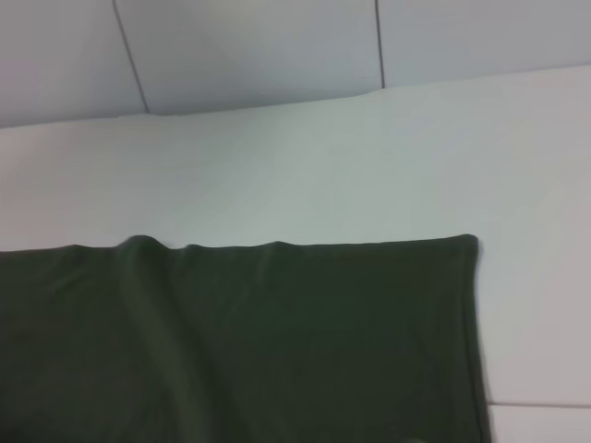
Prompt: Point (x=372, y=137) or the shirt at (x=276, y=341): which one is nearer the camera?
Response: The nearer one is the shirt at (x=276, y=341).

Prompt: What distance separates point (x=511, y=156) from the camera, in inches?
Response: 23.5 in or so.

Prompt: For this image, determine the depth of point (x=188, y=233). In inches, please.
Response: The depth is 22.2 in.

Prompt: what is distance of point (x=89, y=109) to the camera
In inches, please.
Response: The camera is 38.9 in from point (x=89, y=109).

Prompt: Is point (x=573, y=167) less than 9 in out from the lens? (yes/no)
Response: no

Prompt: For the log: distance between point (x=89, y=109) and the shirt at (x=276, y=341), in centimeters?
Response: Straight line: 74.5 cm.

